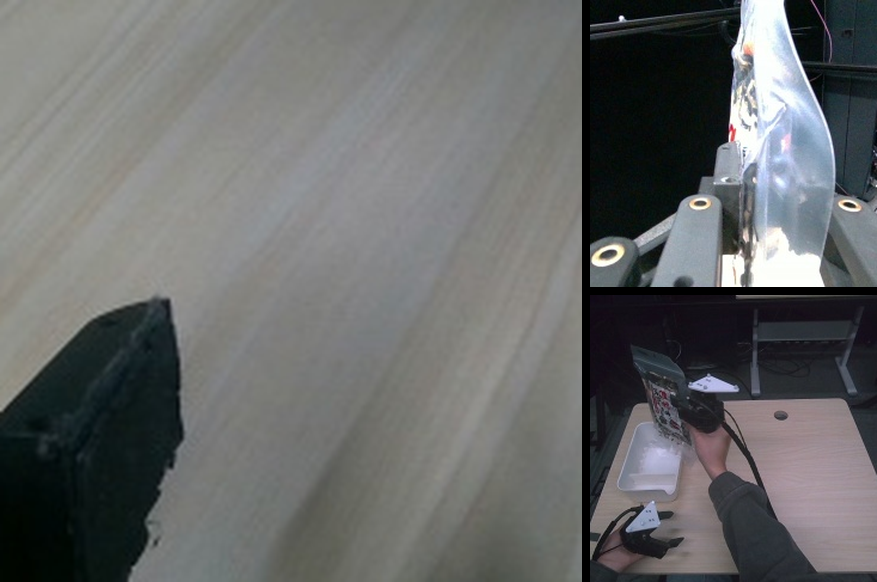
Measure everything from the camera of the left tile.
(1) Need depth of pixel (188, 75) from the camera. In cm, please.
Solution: 19.8 cm
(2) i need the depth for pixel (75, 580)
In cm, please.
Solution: 6.9 cm
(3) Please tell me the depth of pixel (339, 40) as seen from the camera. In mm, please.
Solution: 197 mm
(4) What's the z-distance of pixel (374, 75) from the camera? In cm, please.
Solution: 18.9 cm
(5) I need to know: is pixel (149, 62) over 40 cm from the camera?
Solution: no
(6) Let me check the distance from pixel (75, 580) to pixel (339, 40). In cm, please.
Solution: 16.6 cm
